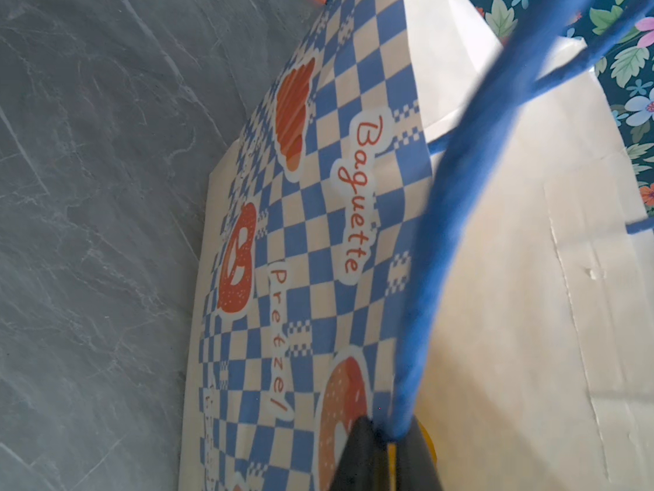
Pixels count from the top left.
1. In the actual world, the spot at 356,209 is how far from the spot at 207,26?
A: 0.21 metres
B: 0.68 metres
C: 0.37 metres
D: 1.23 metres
C
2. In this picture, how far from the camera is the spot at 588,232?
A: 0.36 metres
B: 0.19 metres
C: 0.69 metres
B
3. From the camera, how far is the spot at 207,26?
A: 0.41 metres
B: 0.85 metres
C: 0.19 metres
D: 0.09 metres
A
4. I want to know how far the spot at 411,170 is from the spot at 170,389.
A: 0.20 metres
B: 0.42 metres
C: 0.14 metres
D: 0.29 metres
D
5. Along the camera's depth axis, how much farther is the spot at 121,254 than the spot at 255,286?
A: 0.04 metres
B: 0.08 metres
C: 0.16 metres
C
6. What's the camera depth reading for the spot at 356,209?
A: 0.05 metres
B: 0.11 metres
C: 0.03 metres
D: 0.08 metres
B
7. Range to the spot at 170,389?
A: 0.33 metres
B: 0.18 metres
A
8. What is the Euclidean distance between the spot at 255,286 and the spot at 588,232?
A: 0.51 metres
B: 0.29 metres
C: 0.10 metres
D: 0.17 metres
D
